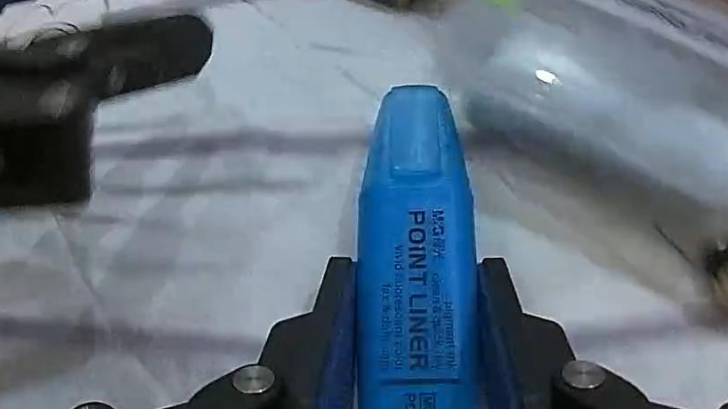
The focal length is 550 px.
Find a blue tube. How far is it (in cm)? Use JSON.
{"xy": [415, 202], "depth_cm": 11.7}
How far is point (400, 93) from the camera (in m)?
0.138
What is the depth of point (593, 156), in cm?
12.1
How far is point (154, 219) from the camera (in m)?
0.138
